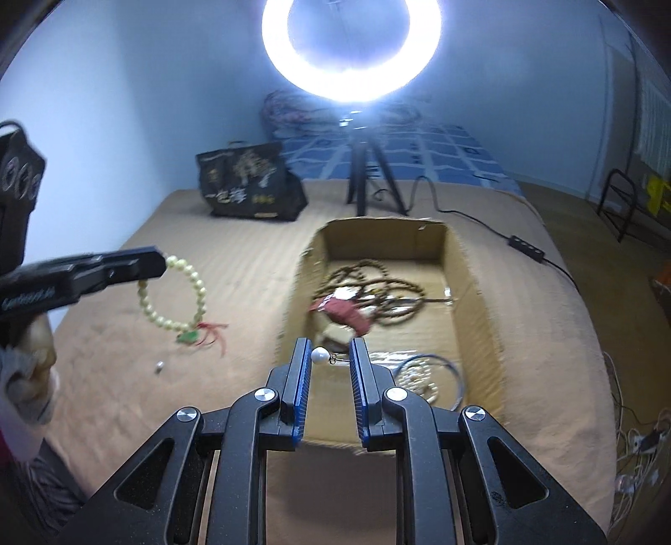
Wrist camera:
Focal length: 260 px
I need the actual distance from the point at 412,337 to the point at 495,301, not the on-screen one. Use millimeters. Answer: 126 mm
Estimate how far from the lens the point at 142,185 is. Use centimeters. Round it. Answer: 55 cm
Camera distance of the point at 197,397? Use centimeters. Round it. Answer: 23 cm
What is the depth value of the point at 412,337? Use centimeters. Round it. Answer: 25 cm
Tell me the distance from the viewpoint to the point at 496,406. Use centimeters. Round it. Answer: 14 cm
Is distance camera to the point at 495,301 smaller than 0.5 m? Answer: yes
